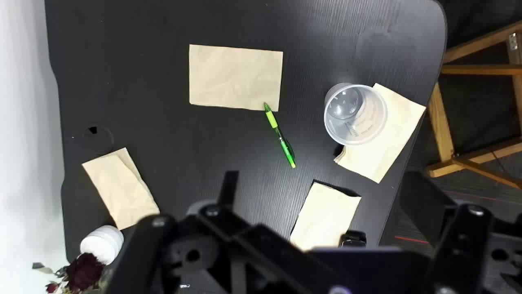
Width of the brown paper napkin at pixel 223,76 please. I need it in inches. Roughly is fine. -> The true width of the brown paper napkin at pixel 223,76 is 4 inches.
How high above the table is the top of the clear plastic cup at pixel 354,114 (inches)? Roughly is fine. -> The top of the clear plastic cup at pixel 354,114 is 3 inches above the table.
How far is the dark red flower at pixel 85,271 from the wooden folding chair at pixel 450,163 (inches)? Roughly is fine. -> In the real scene, the dark red flower at pixel 85,271 and the wooden folding chair at pixel 450,163 are separated by 64 inches, point to point.
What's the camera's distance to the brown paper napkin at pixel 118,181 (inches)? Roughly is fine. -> The distance from the camera to the brown paper napkin at pixel 118,181 is 25 inches.
